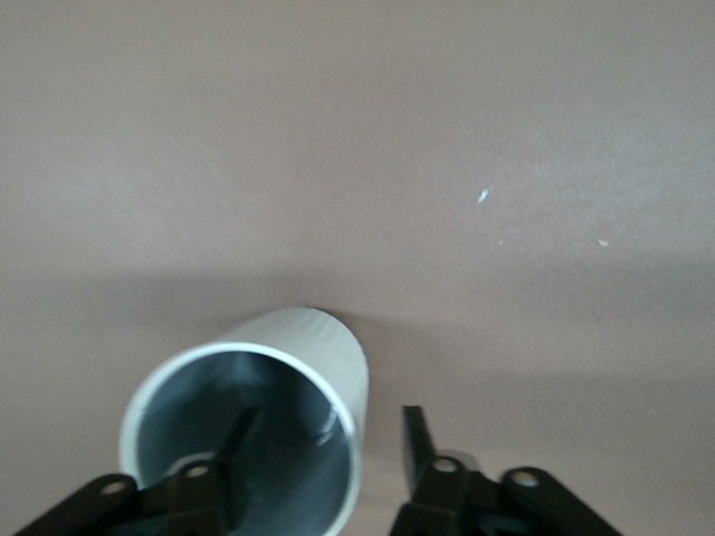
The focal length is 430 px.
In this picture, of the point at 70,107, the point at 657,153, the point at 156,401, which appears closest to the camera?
the point at 156,401

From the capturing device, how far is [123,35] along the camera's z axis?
22.6 cm

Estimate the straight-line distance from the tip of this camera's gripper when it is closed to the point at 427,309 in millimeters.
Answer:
86

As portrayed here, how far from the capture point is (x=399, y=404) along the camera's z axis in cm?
22.8

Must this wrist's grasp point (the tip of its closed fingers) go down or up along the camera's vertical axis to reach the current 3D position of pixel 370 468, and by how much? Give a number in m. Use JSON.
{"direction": "down", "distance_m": 0.048}

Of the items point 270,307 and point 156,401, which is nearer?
point 156,401

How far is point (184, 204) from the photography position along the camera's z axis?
0.231m

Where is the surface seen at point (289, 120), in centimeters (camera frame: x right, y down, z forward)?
(-3.6, -7.7, 22.2)

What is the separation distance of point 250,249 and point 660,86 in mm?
220

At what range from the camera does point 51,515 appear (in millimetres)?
96

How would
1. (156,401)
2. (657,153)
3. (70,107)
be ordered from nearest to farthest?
(156,401) → (657,153) → (70,107)

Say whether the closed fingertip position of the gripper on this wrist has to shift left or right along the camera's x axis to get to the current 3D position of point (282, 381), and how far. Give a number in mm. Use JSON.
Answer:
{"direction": "left", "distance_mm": 29}

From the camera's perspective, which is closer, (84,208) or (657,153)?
(657,153)

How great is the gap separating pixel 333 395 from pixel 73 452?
0.196m

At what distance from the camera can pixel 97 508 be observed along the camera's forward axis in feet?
0.321

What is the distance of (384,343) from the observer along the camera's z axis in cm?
22.8

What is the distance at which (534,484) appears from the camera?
0.103 meters

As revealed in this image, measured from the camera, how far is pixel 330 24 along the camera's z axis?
0.711 feet

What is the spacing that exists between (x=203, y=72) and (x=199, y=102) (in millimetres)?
16

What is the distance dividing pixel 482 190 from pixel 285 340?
0.407 ft

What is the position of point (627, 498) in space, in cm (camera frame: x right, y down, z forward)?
(14.0, 12.0, 22.4)

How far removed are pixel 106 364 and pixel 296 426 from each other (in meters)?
0.116

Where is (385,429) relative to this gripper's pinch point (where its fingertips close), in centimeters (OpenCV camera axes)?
(2.5, 2.6, 6.8)

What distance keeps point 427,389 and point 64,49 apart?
265 mm

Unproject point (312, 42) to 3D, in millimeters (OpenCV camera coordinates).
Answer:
(-24, -115, 218)

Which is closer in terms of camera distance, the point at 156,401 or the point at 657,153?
the point at 156,401

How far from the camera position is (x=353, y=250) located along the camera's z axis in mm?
225
